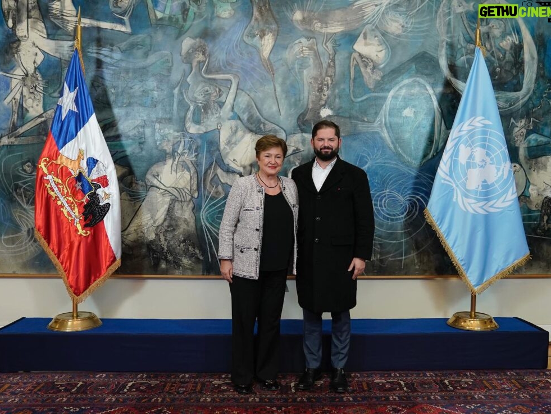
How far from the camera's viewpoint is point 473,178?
4.03 metres

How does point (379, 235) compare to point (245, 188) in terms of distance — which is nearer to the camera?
point (245, 188)

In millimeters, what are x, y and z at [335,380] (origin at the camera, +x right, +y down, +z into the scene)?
(404, 1176, 3456)

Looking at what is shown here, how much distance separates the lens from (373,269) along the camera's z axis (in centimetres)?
441

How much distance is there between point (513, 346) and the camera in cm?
392

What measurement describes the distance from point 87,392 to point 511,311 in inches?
141

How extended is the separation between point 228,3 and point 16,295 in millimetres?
3096

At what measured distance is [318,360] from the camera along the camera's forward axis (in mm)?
3517

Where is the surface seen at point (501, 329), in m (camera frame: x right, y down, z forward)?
(1.77, 0.96, 3.99)

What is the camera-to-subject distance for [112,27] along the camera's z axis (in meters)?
4.27

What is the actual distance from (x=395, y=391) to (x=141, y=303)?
2.25 meters

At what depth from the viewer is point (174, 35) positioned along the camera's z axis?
428 centimetres

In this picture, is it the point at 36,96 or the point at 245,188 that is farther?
the point at 36,96

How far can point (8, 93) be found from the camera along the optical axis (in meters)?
4.31

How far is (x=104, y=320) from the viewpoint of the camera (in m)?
4.25

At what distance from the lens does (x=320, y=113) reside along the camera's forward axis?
14.1ft

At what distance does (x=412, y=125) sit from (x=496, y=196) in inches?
35.7

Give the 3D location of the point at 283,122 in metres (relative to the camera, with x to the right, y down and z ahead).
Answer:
(0.07, -0.72, 4.31)

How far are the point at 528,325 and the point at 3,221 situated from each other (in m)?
4.45

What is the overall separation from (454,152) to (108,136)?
286 centimetres

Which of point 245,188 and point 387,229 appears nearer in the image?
point 245,188
